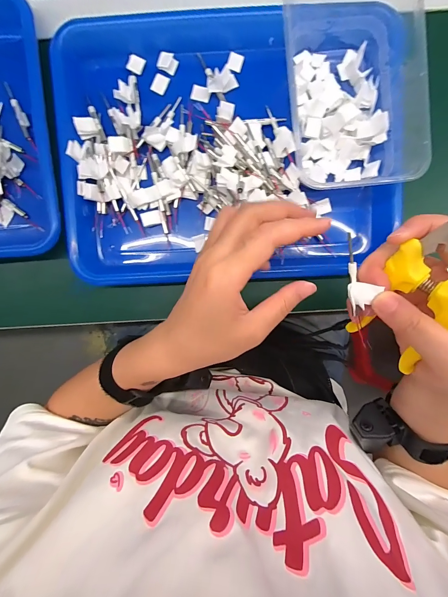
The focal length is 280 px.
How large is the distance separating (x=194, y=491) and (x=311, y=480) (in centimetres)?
8.4

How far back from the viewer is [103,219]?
307mm

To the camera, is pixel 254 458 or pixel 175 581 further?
pixel 254 458

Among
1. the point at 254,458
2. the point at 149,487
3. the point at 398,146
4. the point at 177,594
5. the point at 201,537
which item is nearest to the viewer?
the point at 177,594

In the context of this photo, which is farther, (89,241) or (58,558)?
(89,241)

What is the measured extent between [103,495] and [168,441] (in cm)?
5.7

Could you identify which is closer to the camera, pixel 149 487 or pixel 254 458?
pixel 149 487

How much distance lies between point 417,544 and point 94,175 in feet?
1.321

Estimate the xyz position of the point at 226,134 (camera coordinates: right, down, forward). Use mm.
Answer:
(3, -156, 272)

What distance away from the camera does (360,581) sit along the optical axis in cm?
15.2

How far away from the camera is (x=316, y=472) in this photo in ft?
0.675

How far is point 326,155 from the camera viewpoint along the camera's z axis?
0.937 ft

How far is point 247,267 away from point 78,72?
0.281 metres

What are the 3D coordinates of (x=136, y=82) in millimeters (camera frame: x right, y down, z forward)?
(-89, -221, 294)

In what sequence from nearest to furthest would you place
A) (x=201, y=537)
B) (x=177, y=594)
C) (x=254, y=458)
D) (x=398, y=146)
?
1. (x=177, y=594)
2. (x=201, y=537)
3. (x=254, y=458)
4. (x=398, y=146)

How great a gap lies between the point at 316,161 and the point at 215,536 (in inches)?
12.63

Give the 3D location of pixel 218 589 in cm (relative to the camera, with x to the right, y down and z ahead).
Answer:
(-0.3, 15.3, 14.5)

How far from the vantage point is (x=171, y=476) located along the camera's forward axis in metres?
0.203

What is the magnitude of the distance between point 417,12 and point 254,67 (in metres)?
0.141

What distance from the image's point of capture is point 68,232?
288 millimetres

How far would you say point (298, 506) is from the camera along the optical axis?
7.44 inches

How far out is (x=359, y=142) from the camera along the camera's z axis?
0.929 ft

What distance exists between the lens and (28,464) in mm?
216
